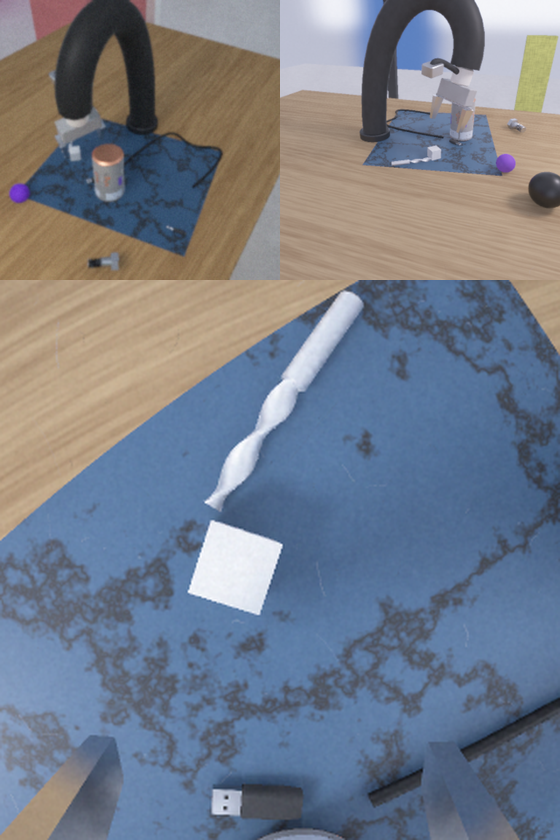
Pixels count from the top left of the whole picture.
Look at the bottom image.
tool tip to the cube along axis: 6 centimeters
tool tip to the plug along axis: 5 centimeters
tool tip to the drill bit along axis: 9 centimeters
gripper-frame in-plane fingertip move to the drill bit: right 0 centimeters, up 9 centimeters
the cube vertical misalignment, end effector frame: up 4 centimeters
the cube L/R of the gripper: left
